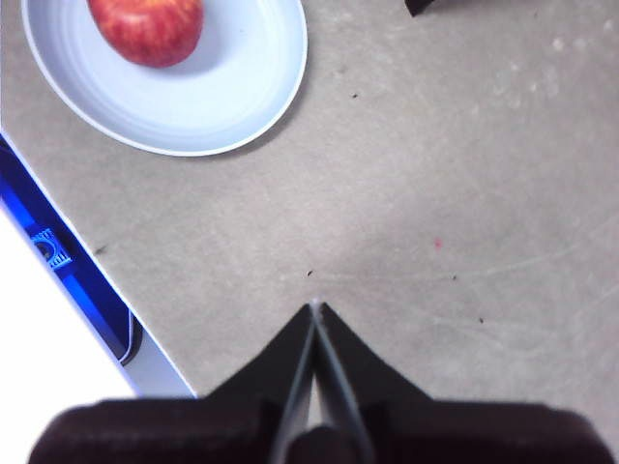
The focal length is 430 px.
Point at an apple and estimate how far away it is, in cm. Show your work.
Position in the image: (147, 29)
Opposite edges: (101, 33), (200, 33)
Size in pixels = 200 - 101 = 99 px
True size ≈ 6.3 cm
Distance = focal length · true size / size in pixels = 430 · 6.3 / 99 = 27.4 cm
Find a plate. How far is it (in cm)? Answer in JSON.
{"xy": [227, 87], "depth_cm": 35.6}
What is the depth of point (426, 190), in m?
0.42
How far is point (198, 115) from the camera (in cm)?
34.6
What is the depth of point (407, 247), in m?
0.41
